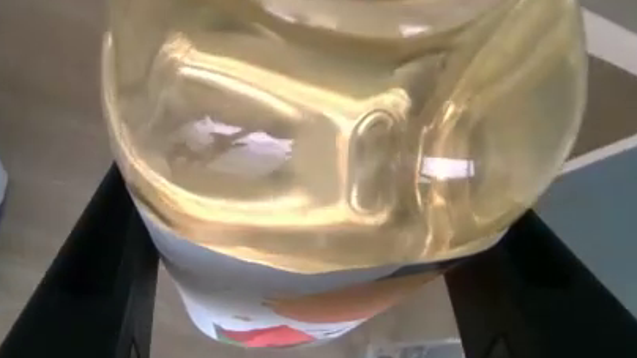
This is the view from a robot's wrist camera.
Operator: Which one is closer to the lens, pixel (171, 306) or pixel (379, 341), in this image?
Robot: Pixel (171, 306), by the look of it.
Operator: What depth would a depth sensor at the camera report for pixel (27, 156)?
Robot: It's roughly 39.0 cm from the lens.
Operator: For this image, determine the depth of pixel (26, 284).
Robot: Around 36.3 cm.
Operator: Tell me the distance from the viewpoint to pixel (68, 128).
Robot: Looks like 41.3 cm.
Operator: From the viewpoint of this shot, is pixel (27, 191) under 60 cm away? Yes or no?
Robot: yes
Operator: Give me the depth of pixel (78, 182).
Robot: Estimated at 40.3 cm.
